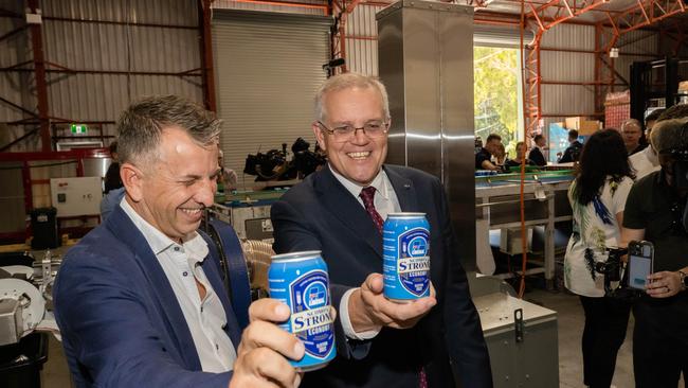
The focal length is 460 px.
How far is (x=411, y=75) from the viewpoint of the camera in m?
2.36

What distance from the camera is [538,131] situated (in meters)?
13.8

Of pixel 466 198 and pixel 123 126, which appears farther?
pixel 466 198

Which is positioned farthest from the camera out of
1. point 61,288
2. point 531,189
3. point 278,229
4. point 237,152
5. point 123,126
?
point 237,152

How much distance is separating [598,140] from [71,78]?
10082 mm

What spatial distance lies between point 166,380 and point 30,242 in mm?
6740

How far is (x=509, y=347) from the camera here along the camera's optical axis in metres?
2.36

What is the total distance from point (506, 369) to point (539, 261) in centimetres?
409

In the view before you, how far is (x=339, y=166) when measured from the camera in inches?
59.4

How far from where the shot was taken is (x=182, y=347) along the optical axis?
997mm

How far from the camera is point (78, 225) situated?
7422 millimetres

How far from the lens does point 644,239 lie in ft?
7.01

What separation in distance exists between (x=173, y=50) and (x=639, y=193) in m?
10.2

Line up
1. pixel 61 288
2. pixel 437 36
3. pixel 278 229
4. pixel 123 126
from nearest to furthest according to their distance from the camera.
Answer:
pixel 61 288 < pixel 123 126 < pixel 278 229 < pixel 437 36

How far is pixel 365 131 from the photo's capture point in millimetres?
1457

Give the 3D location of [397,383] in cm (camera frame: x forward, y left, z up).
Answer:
(136, -16, -56)

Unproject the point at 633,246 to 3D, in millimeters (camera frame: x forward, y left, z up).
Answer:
(1942, -1213, -220)

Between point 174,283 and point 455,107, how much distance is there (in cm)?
185

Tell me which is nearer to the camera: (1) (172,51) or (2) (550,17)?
(1) (172,51)

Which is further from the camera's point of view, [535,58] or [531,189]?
[535,58]

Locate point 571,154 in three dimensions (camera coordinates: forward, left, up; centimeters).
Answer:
(870, -426, 75)

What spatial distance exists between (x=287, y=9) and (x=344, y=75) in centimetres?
1055

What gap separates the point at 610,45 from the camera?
1477cm
